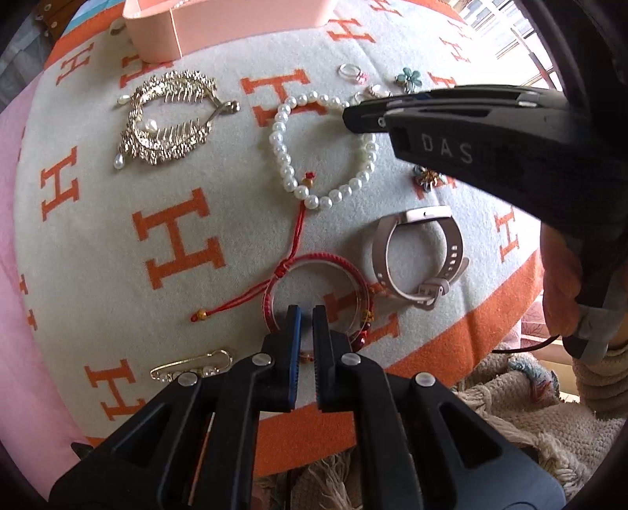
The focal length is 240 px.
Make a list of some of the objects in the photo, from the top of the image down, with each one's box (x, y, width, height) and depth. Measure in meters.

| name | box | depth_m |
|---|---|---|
| silver ring | [338, 63, 30, 21] | 0.149 |
| silver hair clip | [114, 71, 126, 99] | 0.113 |
| beige fitness tracker | [372, 206, 97, 104] | 0.136 |
| silver hair clip | [150, 349, 83, 34] | 0.109 |

